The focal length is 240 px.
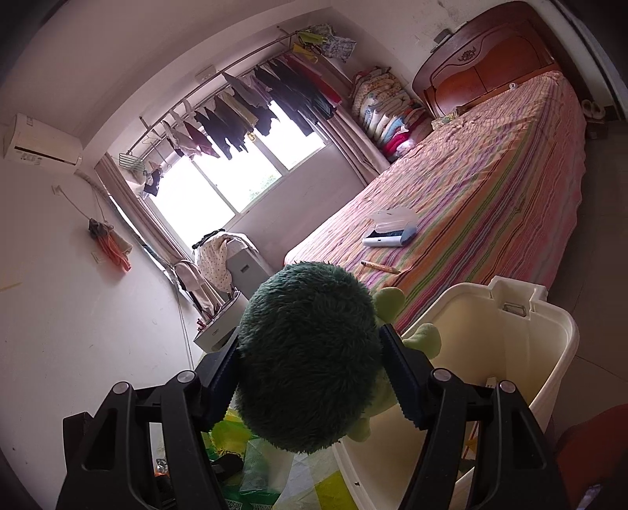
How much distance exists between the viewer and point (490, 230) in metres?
0.37

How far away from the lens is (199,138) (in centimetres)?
196.6

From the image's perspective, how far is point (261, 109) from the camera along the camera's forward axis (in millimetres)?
1966

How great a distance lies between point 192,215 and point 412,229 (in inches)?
110.05

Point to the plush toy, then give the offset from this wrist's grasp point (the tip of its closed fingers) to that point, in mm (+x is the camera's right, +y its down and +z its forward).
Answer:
[310,353], offset (-3, -4, -41)

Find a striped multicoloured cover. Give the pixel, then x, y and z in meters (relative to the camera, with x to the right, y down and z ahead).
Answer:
(491,188), at (0.362, -0.160, 0.378)

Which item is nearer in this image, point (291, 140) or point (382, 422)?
point (382, 422)

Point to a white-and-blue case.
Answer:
(389, 232)

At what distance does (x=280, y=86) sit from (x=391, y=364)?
9.094ft

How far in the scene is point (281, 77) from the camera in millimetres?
2009

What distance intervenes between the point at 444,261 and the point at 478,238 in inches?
3.72

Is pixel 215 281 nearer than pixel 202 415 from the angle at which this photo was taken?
No

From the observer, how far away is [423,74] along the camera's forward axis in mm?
1610

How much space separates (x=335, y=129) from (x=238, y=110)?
3.931ft

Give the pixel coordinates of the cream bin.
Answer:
(550, 337)

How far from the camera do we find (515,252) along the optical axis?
37.4 cm

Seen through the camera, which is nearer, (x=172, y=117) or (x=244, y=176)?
(x=172, y=117)

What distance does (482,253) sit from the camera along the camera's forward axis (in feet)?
1.20

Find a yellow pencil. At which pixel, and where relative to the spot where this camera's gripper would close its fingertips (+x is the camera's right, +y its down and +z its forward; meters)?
(379,267), offset (0.117, -0.036, 0.301)

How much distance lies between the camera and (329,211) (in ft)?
9.51

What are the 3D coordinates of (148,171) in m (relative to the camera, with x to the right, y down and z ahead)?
(-1.606, -0.930, 1.806)

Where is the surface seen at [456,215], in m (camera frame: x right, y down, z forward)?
(0.261, -0.095, 0.382)
